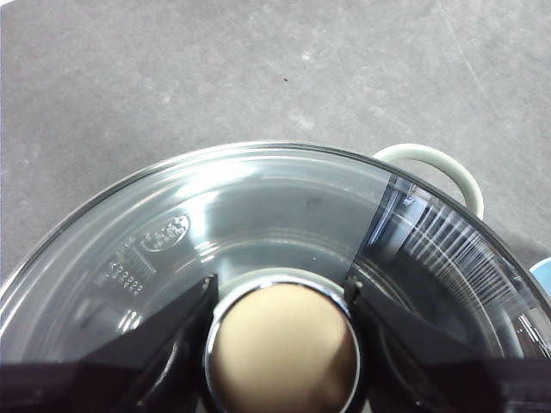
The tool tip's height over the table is 18.0 centimetres.
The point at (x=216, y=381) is 20.5 centimetres above the table.
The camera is 31.1 centimetres above the table.
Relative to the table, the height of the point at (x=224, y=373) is 20.6 centimetres.
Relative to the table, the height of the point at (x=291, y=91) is 0.0 centimetres.
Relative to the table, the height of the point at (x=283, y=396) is 20.8 centimetres.
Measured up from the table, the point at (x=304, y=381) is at 20.8 centimetres.
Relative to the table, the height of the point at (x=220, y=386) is 20.5 centimetres.
